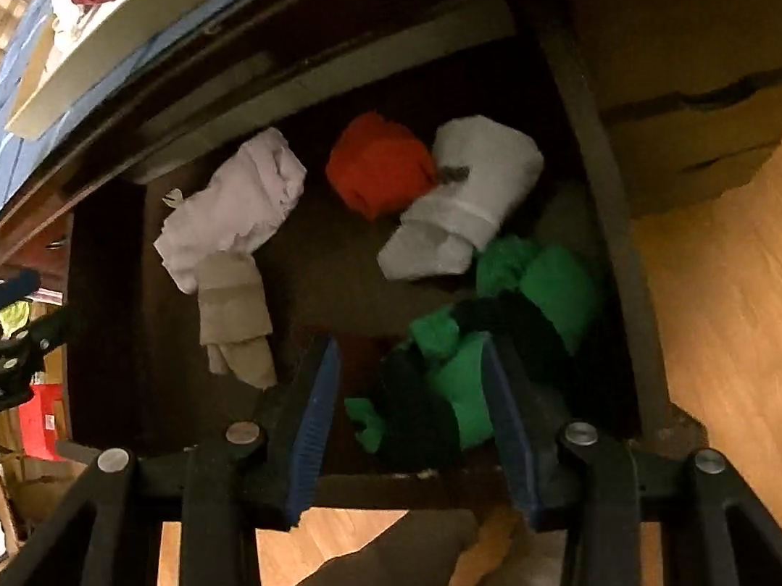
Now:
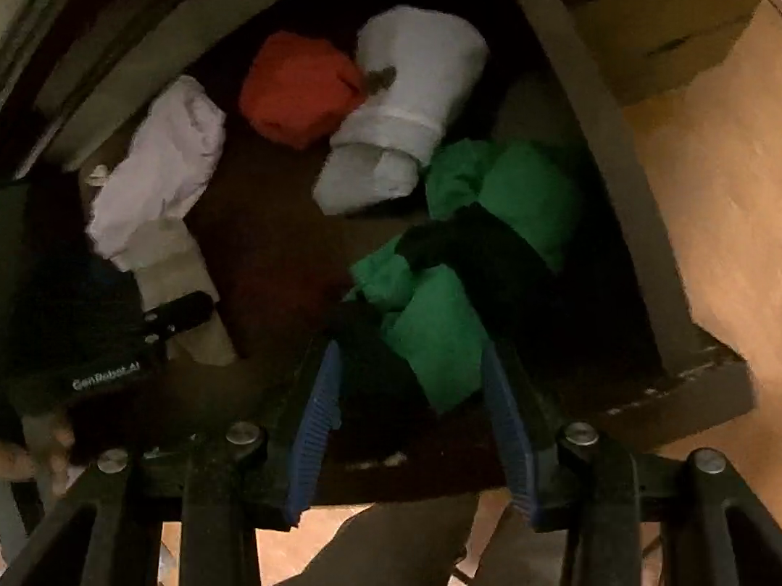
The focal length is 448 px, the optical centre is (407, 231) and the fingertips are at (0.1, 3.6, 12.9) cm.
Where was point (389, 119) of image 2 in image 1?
[456, 209]
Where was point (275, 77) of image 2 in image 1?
[361, 153]
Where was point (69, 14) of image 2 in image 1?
[199, 67]
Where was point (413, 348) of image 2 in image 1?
[453, 394]
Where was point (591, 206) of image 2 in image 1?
[605, 303]
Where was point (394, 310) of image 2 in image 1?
[440, 362]
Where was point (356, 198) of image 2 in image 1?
[417, 268]
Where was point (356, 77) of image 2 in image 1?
[431, 167]
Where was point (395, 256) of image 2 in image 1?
[448, 319]
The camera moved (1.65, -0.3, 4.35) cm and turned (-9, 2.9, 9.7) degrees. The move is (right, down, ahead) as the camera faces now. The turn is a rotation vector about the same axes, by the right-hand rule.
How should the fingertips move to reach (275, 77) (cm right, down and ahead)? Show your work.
In image 1: (361, 153)
Lens distortion: too large to triangulate
Depth ≈ 20.9 cm
Right of the camera ≈ -6.7 cm
Down from the camera ≈ -7.8 cm
From the fingertips = (right, down, depth) - fingertips = (-6.7, -7.8, 20.9) - (0.1, 3.6, 12.9) = (-6.8, -11.4, 8.0) cm
If I closed now, would that point be between the fingertips? no
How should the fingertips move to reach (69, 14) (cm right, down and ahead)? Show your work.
In image 1: (199, 67)
Lens distortion: too large to triangulate
Depth ≈ 11.7 cm
Right of the camera ≈ -12.7 cm
Down from the camera ≈ -8.2 cm
From the fingertips = (right, down, depth) - fingertips = (-12.7, -8.2, 11.7) - (0.1, 3.6, 12.9) = (-12.8, -11.8, -1.2) cm
If I closed now, would that point be between the fingertips? no
